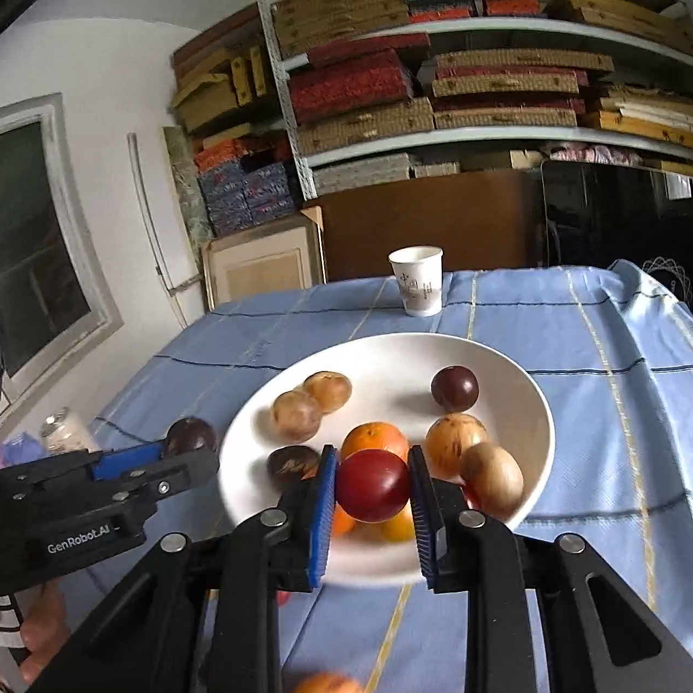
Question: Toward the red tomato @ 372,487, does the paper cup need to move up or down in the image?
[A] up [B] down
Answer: [B]

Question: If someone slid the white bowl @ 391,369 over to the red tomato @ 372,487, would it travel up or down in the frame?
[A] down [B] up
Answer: [A]

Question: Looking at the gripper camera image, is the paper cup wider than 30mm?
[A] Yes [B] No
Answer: [A]

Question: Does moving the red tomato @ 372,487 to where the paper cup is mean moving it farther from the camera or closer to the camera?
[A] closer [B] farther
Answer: [B]

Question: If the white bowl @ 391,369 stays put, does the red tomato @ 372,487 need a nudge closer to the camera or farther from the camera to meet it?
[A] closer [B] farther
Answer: [B]

